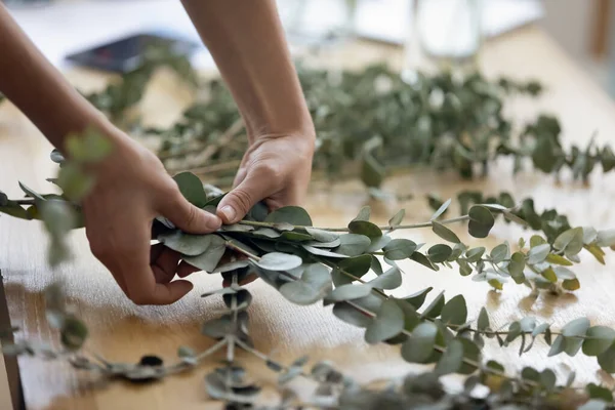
Input: how long is the thing, the eucalyptus leaf located at (309, 286)
(Unit: inches) Answer in JSON.
Output: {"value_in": 1.6}
Input: Grasp planning: width of the thin stem located at (347, 230)? (Unit: inches) Answer in JSON.
Output: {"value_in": 0.1}
Input: Using depth, how far is the black tablet located at (128, 51) from the eucalyptus leaf located at (309, 286)? (Unit: inches) Answer in JSON.
Output: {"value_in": 38.4}
Input: How far from the camera would you say the eucalyptus leaf located at (309, 286) is? (Unit: inches) Answer in JSON.
Output: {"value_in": 39.5}
